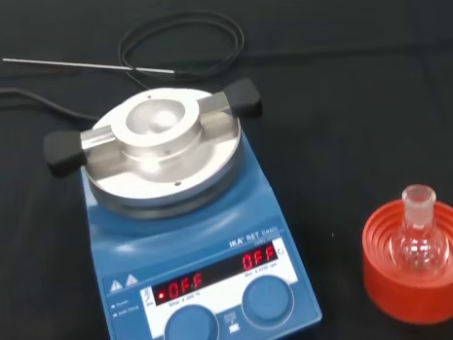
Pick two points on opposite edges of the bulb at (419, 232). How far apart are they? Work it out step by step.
Actual span ≈ 7.5 cm
Opposite edges: (419, 185), (419, 273)
Span in pixels = 273 - 185 = 88 px
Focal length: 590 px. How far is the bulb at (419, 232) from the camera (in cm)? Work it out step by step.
Depth = focal length × actual span / span in pixels = 590 × 7.5 / 88 = 50.3 cm
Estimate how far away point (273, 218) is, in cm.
51.5
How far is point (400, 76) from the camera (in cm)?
74.1
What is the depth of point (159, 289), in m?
0.48
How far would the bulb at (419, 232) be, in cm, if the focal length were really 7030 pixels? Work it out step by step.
Depth = focal length × actual span / span in pixels = 7030 × 7.5 / 88 = 599.1 cm
